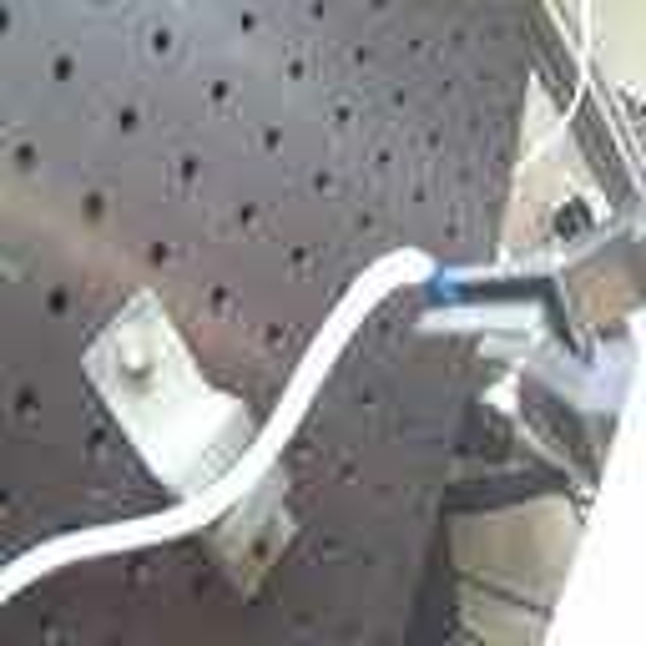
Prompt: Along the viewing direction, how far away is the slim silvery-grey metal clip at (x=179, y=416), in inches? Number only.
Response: 6.6

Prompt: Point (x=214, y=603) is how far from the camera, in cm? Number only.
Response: 18.0

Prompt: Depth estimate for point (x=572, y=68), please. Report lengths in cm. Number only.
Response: 37.5

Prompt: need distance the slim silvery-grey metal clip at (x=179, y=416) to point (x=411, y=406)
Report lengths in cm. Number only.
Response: 11.1

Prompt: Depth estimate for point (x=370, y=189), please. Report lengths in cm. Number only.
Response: 22.1

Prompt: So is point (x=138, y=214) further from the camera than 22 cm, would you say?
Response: Nope.

